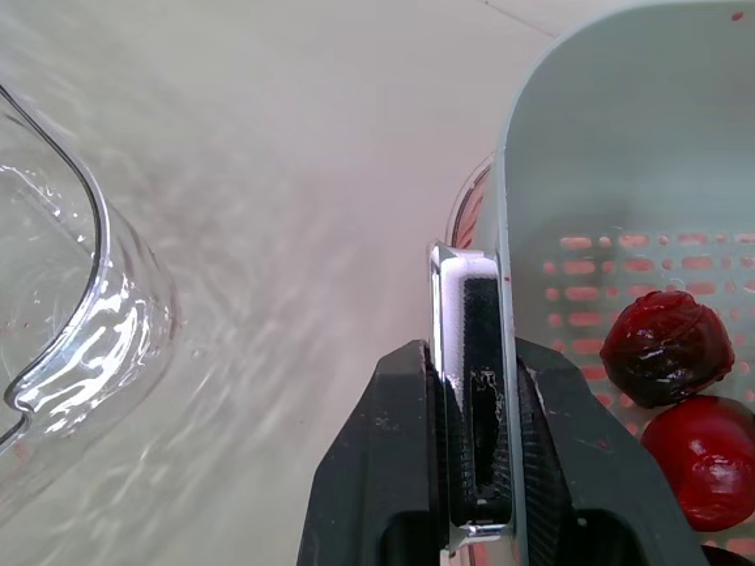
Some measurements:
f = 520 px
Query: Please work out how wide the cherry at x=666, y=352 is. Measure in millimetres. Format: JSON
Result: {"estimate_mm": 31}
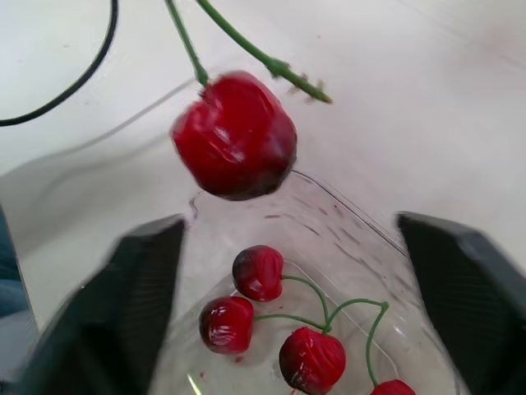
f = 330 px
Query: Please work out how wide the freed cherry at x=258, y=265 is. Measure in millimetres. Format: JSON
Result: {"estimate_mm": 28}
